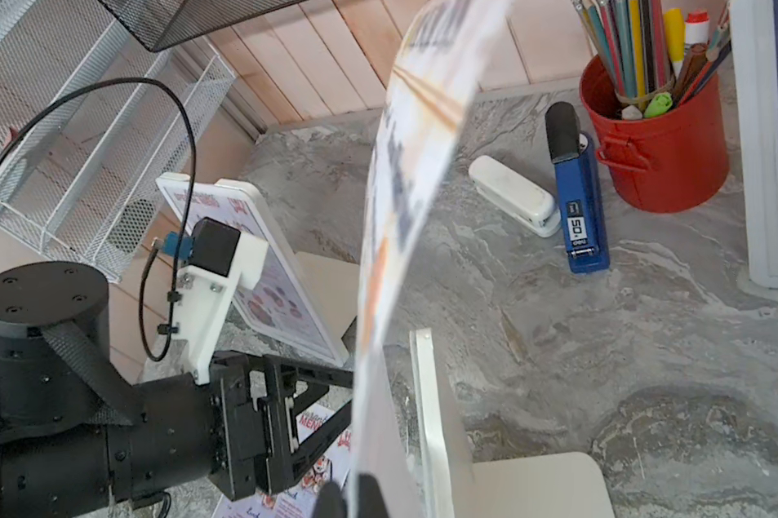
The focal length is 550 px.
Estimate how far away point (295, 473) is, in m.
0.309
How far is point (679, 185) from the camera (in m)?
0.454
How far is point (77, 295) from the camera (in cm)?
26.4
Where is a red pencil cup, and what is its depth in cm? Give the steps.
Position in the image: (664, 155)
Edge pixels: (599, 139), (722, 123)
Size in pixels = √((722 − 599)² + (139 − 123)²) = 124 px
Physical size ≈ 9.2 cm
Depth = focal length × physical size ÷ size in pixels = 550 × 9.2 ÷ 124 = 40.8 cm
